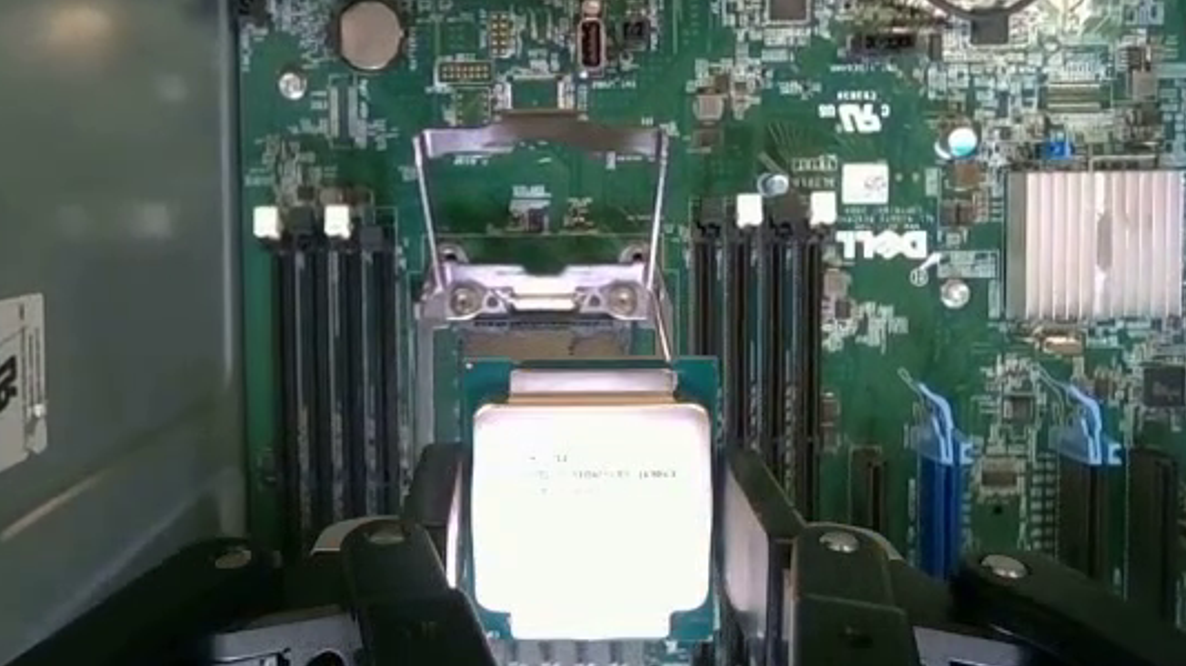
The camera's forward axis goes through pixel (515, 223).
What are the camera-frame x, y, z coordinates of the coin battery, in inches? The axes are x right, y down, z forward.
[-1.7, -2.2, 10.0]
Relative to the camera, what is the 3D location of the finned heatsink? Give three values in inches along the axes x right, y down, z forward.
[6.3, 0.3, 9.4]
